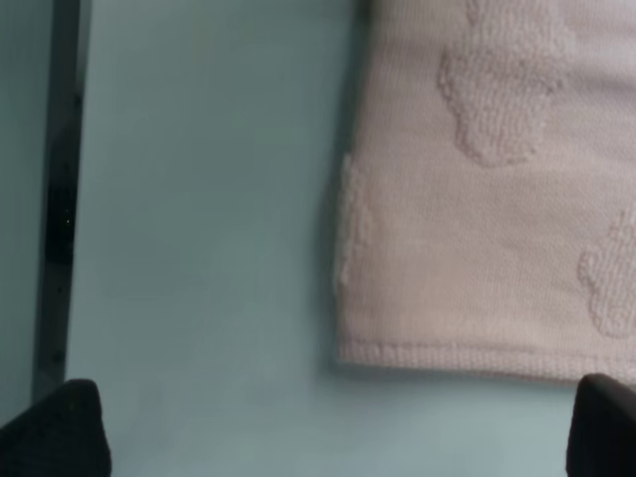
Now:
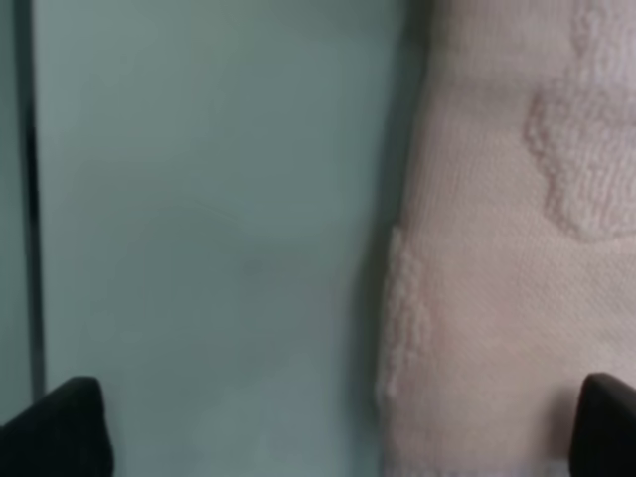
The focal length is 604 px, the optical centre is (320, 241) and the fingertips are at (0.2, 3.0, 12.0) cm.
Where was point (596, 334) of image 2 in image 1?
[501, 242]
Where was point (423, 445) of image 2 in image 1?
[368, 322]
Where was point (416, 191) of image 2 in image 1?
[361, 124]
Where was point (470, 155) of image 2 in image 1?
[399, 97]
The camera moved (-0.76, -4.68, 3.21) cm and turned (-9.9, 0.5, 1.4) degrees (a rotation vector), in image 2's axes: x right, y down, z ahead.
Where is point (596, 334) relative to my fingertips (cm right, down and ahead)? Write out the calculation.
Same point in image 1: (501, 242)
Lens distortion: small
With the camera's turn undone = (501, 242) rotated by (9.9, -0.5, -1.4) degrees = (497, 132)
Shift in y = 132 - 334 = -202 px
Pixels from centre = 132 - 241 = -109 px
Depth = (focal length * move down - pixels from centre * move ahead) / shift = (604 * (-4.68) - (-109) * 3.21) / (-202) = (-2826.72 - (-349.89)) / (-202) = -2476.83 / (-202) = 12.3 cm
Right of the camera = (x - centre x) * depth / focal length = (596 - 320) * 12.3 / 604 = 5.6 cm
Down from the camera = (y - centre y) * depth / focal length = (334 - 241) * 12.3 / 604 = 1.9 cm
From the fingertips = (right, down, depth) - fingertips = (5.6, 1.9, 12.3) - (0.2, 3.0, 12.0) = (5.4, -1.1, 0.3) cm
Between the fingers? no
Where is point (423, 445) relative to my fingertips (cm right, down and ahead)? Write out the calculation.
Same point in image 1: (368, 322)
Lens distortion: small
With the camera's turn undone = (368, 322) rotated by (9.9, -0.5, -1.4) degrees = (363, 216)
Shift in y = 216 - 445 = -229 px
Pixels from centre = 216 - 241 = -25 px
Depth = (focal length * move down - pixels from centre * move ahead) / shift = (604 * (-4.68) - (-25) * 3.21) / (-229) = (-2826.72 - (-80.25)) / (-229) = -2746.47 / (-229) = 12.0 cm
Right of the camera = (x - centre x) * depth / focal length = (423 - 320) * 12.0 / 604 = 2.0 cm
Down from the camera = (y - centre y) * depth / focal length = (445 - 241) * 12.0 / 604 = 4.1 cm
From the fingertips = (right, down, depth) - fingertips = (2.0, 4.1, 12.0) - (0.2, 3.0, 12.0) = (1.8, 1.1, 0.0) cm
Between the fingers? yes
